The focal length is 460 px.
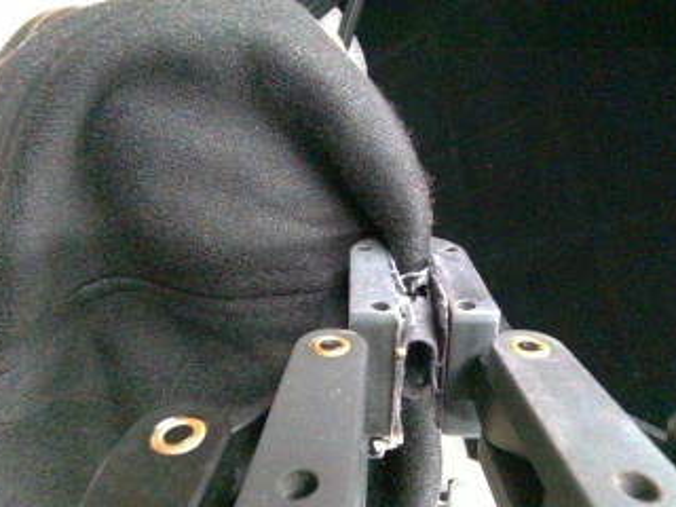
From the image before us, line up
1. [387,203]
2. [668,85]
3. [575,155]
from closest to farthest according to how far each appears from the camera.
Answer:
1. [387,203]
2. [668,85]
3. [575,155]

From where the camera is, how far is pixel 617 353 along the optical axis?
1026 mm

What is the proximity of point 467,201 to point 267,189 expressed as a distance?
1242mm

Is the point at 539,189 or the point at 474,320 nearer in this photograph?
the point at 474,320

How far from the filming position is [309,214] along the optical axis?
12.0 cm

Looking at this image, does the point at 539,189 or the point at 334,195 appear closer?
the point at 334,195

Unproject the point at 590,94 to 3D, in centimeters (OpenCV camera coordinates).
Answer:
(58.6, -37.0, 102.4)

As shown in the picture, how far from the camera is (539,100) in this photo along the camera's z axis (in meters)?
1.115

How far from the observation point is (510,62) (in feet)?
3.802

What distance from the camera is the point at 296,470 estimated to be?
5.0cm

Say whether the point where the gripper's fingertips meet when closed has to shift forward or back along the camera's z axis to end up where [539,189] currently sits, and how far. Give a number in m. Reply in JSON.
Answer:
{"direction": "forward", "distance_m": 1.022}

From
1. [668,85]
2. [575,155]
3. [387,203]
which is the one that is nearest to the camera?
[387,203]

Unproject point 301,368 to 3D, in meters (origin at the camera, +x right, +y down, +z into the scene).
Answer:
(-0.005, 0.017, 0.068)

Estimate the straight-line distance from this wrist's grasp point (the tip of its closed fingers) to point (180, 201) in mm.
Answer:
60

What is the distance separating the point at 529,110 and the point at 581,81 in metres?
0.139

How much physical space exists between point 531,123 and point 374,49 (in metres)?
0.614

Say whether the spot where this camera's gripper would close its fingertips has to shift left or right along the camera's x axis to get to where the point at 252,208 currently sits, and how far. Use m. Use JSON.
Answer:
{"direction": "left", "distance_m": 0.038}

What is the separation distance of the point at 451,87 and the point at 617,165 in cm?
51.1

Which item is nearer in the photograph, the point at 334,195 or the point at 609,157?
the point at 334,195

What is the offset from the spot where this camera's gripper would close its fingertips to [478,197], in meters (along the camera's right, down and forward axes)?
(0.378, -0.164, 1.150)

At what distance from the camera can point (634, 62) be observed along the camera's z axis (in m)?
0.948

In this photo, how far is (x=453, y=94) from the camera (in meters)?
1.294

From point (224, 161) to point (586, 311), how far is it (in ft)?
3.798

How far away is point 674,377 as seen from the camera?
946 millimetres

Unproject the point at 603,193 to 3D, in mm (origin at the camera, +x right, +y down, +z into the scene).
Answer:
(616, -140, 1025)

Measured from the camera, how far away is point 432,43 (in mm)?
1325

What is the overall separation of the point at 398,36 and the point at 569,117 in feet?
2.024
